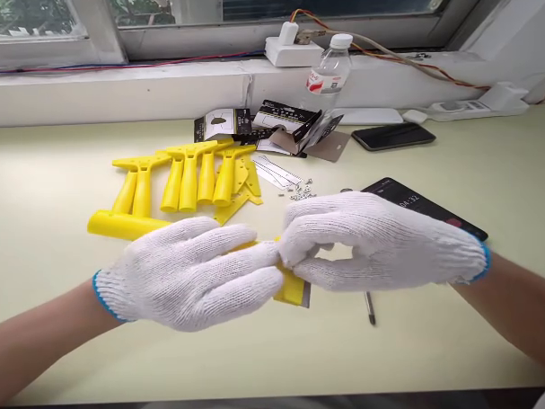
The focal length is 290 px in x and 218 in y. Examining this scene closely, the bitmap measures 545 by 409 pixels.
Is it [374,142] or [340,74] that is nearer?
[340,74]

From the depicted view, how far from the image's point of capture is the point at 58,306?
0.769 feet

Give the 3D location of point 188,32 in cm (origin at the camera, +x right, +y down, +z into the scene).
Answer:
(-16.0, -45.4, 48.9)

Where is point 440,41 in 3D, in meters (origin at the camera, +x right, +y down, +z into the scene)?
(0.362, -0.470, 0.650)

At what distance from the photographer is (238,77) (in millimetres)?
516

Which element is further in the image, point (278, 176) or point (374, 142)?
point (374, 142)

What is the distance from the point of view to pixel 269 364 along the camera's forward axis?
0.358 metres

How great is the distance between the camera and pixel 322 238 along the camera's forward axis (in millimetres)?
210

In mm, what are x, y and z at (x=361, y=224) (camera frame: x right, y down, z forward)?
(54, 15, 205)

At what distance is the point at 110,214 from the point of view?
0.223 metres

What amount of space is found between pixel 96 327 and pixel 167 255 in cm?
13.8

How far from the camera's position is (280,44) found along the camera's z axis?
1.638 ft

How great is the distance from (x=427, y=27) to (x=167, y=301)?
796 mm

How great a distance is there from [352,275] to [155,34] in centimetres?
63.3

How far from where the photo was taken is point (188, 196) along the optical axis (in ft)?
1.460

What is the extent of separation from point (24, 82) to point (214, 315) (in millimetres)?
623

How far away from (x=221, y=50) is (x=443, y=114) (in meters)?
0.519

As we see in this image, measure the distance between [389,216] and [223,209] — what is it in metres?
0.294

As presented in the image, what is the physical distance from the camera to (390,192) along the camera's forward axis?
52.8 centimetres

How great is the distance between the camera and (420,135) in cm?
81.0
